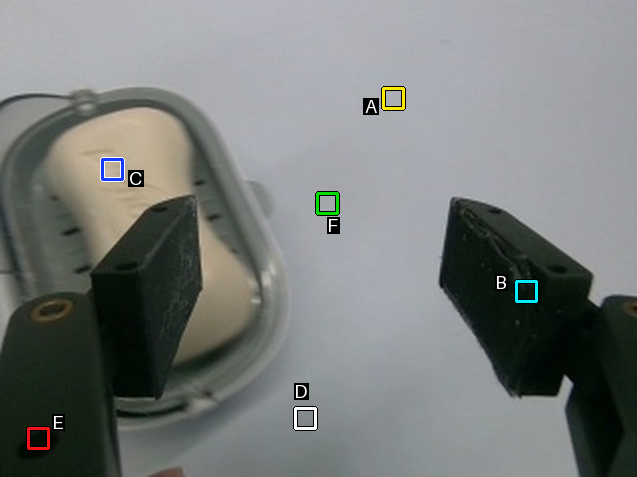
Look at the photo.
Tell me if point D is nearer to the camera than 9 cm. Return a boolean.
False
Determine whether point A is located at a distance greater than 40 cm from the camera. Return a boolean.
False
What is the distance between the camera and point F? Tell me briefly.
Somewhere near 21.8 cm.
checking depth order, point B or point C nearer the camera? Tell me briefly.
Point B, by the look of it.
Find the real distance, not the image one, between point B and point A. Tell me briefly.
My estimate is 19.0 cm.
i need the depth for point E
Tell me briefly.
That's 5.1 cm.
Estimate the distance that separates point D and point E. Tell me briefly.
I get 14.3 cm.
